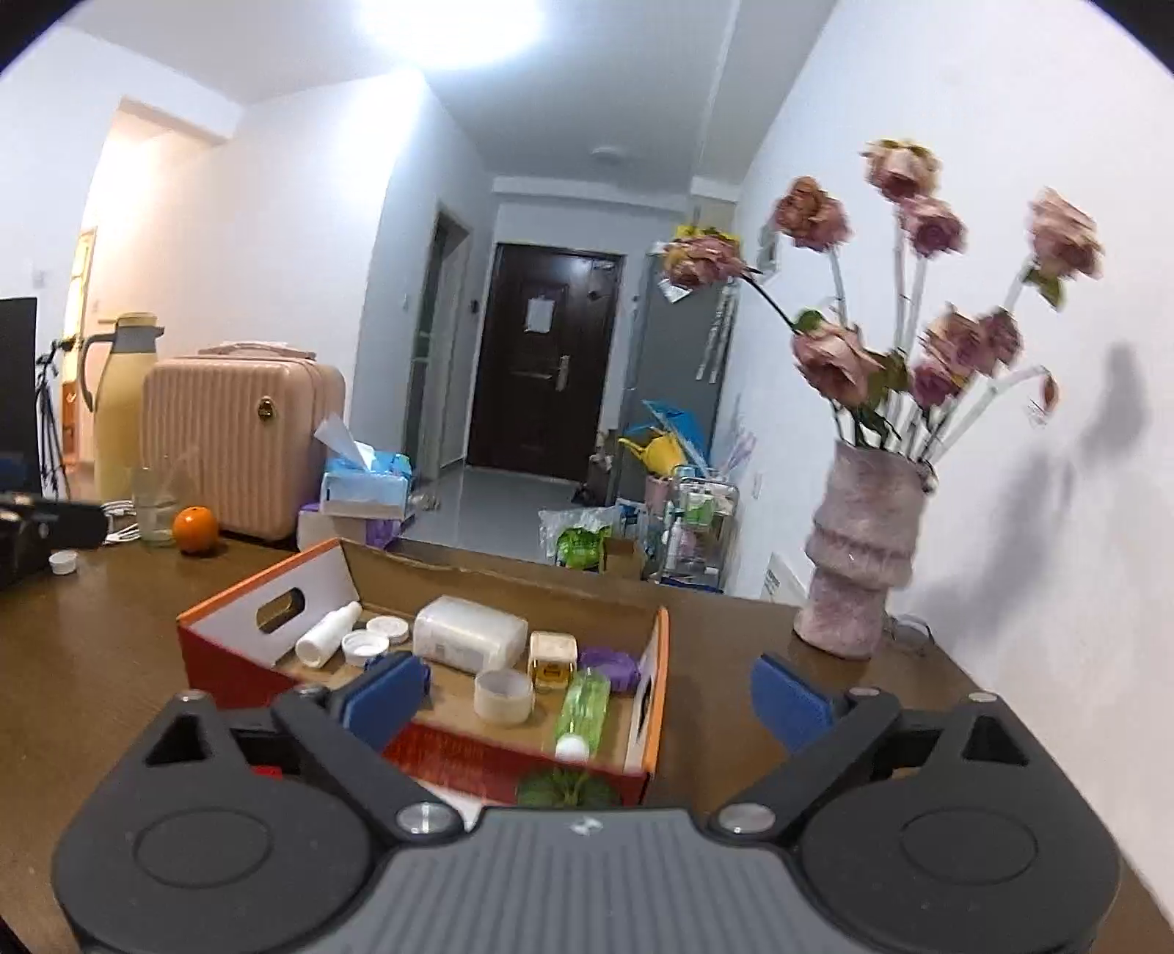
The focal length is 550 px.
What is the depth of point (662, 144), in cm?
295.4
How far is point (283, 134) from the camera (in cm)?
222.2
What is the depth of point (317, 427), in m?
0.617
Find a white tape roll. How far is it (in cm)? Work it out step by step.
Location: (503, 698)
Edge pixels: (473, 698), (534, 698)
Apparent size = 534 − 473 = 61 px
Real size ≈ 4.4 cm
Depth = focal length × real size / apparent size = 550 × 4.4 / 61 = 39.7 cm
